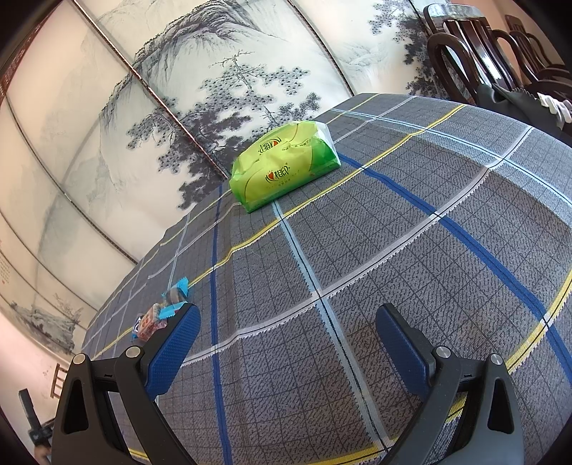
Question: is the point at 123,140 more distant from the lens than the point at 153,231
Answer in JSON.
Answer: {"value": false}

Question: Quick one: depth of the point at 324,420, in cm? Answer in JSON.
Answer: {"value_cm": 8.9}

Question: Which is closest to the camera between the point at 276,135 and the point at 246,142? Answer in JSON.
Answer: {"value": "point at 276,135"}

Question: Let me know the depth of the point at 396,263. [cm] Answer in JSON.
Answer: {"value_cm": 13.1}

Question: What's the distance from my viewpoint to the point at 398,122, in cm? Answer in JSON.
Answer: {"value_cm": 24.4}

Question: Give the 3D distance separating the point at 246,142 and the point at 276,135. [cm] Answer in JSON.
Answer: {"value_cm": 36.3}

